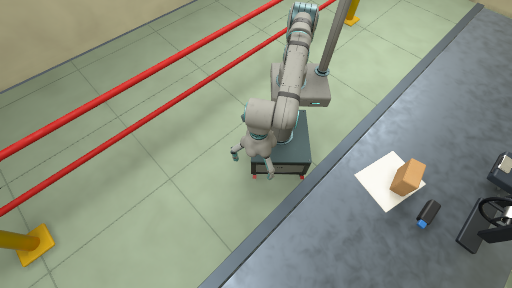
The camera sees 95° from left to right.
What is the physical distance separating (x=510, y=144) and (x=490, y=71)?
596 mm

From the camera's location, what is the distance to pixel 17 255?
169.5 cm

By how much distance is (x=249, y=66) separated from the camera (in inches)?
105.95

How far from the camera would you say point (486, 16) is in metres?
1.905

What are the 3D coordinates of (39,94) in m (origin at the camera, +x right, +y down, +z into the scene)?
(-2.253, -0.515, 2.444)

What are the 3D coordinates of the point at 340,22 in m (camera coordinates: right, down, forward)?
(0.396, -0.569, 1.100)

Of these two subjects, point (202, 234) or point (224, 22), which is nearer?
point (202, 234)

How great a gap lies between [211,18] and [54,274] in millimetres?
3096

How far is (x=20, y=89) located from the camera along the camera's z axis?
2.474m

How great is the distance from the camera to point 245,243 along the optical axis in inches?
40.32

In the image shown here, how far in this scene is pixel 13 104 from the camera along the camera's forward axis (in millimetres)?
2374

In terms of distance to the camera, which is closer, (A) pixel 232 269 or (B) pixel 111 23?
(A) pixel 232 269

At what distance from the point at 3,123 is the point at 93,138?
36.54 inches

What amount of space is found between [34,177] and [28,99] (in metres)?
0.965

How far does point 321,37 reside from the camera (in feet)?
9.736

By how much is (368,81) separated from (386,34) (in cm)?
93.2

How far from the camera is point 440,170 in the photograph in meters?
1.219

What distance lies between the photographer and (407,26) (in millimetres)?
3105

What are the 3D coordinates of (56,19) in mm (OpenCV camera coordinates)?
(-2043, -1275, 2405)

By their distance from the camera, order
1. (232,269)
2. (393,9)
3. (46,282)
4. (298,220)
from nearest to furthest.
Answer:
(232,269)
(298,220)
(46,282)
(393,9)

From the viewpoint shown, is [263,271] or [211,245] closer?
[263,271]

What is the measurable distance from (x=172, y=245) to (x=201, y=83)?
1.258m

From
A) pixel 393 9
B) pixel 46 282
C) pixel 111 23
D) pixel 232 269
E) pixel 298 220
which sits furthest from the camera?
pixel 393 9
